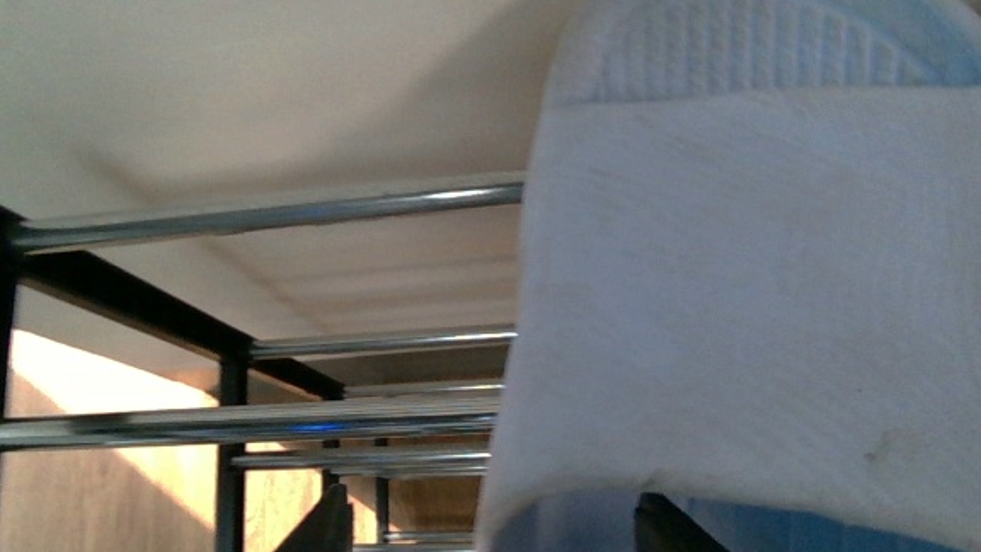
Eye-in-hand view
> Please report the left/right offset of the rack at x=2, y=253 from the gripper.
Left 13.6 centimetres
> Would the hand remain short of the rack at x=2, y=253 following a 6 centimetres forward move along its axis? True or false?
True
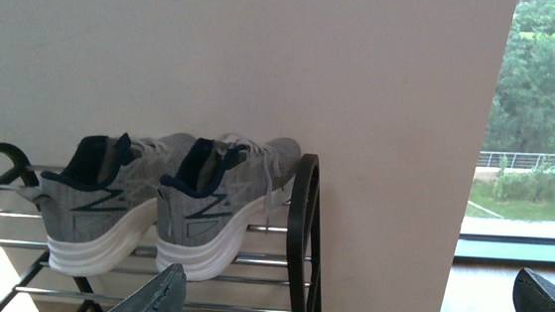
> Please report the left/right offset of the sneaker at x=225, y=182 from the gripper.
Left 10.5 centimetres
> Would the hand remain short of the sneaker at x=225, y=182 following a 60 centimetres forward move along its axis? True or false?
False
